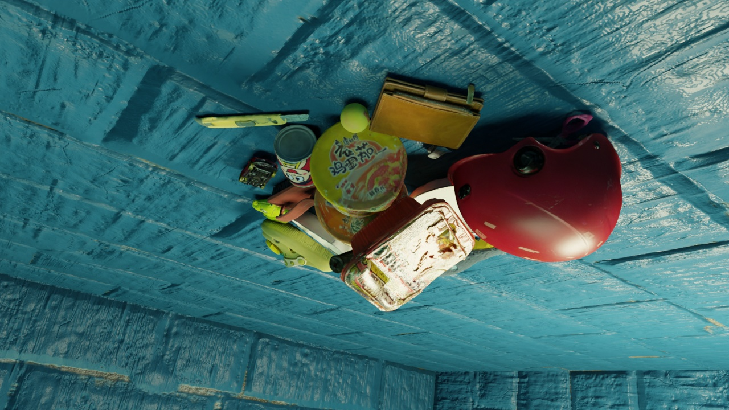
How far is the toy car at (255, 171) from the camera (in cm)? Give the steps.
Endpoints: (244, 167), (275, 175)
Real size ≈ 5.5 cm
Size in the image = √((275 - 244)² + (175 - 167)²) = 32 px
Focal length ≈ 520 px
Distance from the camera = focal length × real size / size in the image = 520 × 5.5 / 32 = 89.4 cm
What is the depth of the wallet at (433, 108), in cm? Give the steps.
Endpoints: (378, 98), (478, 120)
Real size ≈ 13.5 cm
Size in the image = √((478 - 378)² + (120 - 98)²) = 102 px
Distance from the camera = focal length × real size / size in the image = 520 × 13.5 / 102 = 68.8 cm
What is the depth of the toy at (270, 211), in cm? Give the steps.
Endpoints: (252, 202), (284, 213)
Real size ≈ 6.9 cm
Size in the image = √((284 - 252)² + (213 - 202)²) = 34 px
Distance from the camera = focal length × real size / size in the image = 520 × 6.9 / 34 = 105.5 cm
